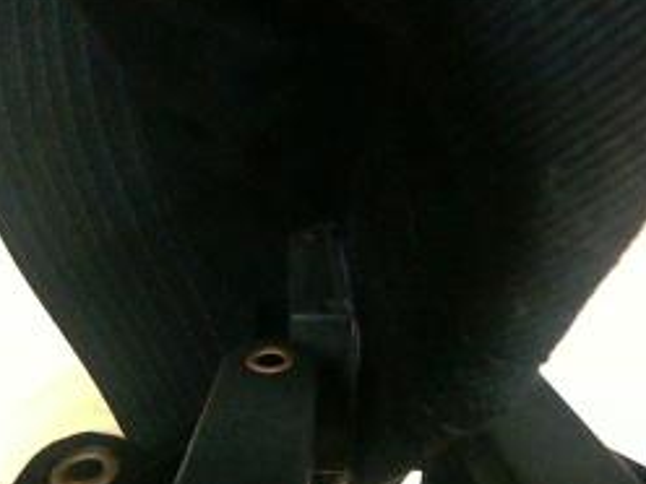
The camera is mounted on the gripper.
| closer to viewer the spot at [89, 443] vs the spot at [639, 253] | The spot at [89, 443]. |
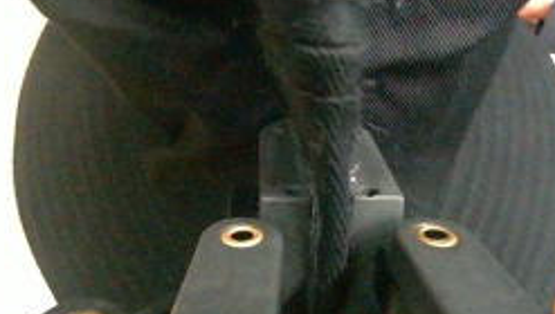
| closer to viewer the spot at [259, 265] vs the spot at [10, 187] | The spot at [259, 265]. |
